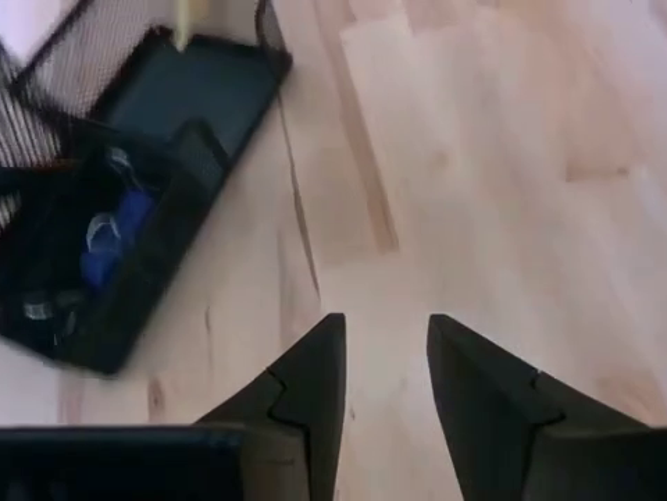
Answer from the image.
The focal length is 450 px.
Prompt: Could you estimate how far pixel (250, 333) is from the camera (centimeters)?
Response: 22.2 centimeters

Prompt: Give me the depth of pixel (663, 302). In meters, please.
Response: 0.199 meters

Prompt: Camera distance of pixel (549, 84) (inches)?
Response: 10.3 inches

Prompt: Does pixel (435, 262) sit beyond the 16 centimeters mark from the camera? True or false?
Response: True

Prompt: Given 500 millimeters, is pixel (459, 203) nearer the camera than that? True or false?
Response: True

